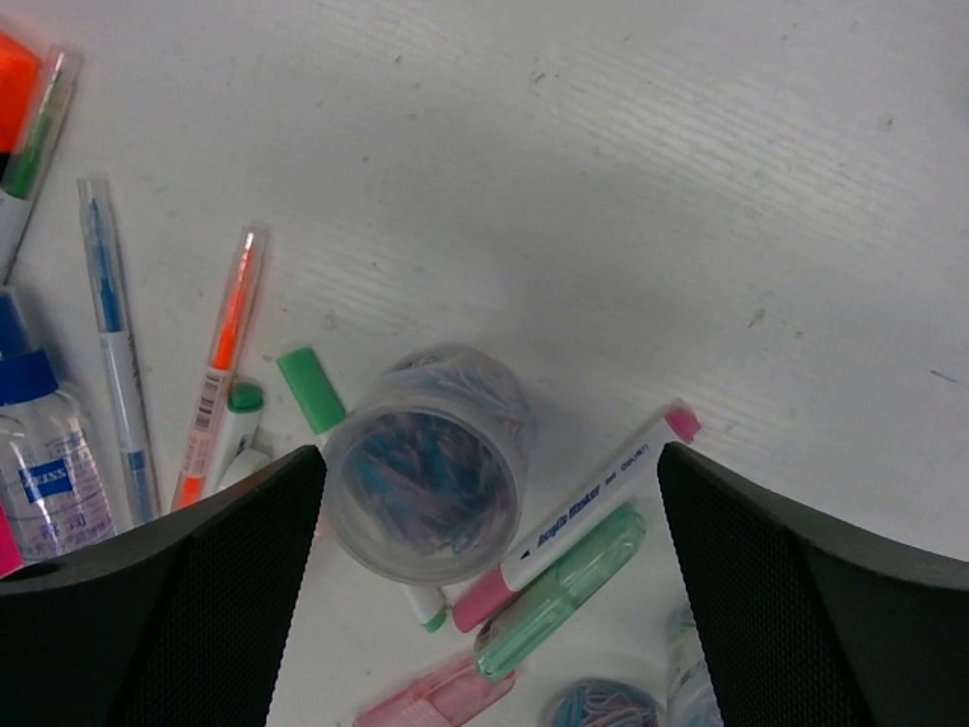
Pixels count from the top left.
(1) what's the forward distance to the white-and-pink marker located at (591, 515) from the fingertips along the gripper's axis
Measure in mm.
Solution: 15 millimeters.
(2) At what distance from the camera does the green case located at (562, 591) appear? Measure in mm.
Solution: 212 millimeters.
(3) Test item: indicate whether the green case located at (562, 591) is located left or right of the gripper.
Solution: Right.
(4) Determine whether the gripper is lined up with the white-and-pink marker located at (591, 515) to a tolerance of 30 millimeters.
Solution: No.
